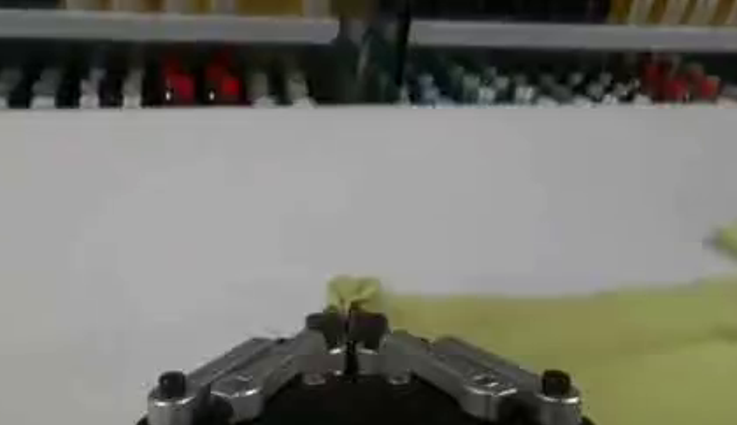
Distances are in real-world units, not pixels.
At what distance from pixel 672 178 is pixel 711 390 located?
21.6 centimetres

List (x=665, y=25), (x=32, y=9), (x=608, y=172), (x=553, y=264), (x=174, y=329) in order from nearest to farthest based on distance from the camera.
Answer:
(x=174, y=329)
(x=553, y=264)
(x=608, y=172)
(x=32, y=9)
(x=665, y=25)

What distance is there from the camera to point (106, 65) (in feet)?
3.353

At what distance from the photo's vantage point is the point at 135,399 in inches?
8.48

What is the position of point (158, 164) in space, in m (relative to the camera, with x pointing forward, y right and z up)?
(0.358, -0.134, 0.031)

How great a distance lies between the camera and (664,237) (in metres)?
0.373

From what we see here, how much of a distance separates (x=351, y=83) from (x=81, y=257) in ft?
2.334

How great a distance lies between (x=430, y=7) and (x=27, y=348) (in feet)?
3.006

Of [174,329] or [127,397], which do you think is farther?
[174,329]

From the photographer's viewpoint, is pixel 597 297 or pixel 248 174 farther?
pixel 248 174

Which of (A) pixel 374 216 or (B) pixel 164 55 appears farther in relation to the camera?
(B) pixel 164 55

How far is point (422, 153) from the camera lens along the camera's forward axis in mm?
421

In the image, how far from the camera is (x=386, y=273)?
30.3 centimetres

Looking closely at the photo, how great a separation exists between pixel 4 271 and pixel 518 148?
1.158ft

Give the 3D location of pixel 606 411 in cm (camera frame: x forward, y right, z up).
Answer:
(25.2, 9.6, -8.1)

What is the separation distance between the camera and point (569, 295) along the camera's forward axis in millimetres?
311

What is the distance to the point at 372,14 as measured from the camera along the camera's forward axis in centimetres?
86.6

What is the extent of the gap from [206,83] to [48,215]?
28.40 inches

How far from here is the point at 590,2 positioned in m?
1.097

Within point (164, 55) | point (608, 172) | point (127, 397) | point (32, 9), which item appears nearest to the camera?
point (127, 397)

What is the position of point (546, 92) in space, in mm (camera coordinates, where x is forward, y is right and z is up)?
(1254, 372, 256)

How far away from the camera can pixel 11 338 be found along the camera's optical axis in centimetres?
22.8

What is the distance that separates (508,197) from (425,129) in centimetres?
10.0
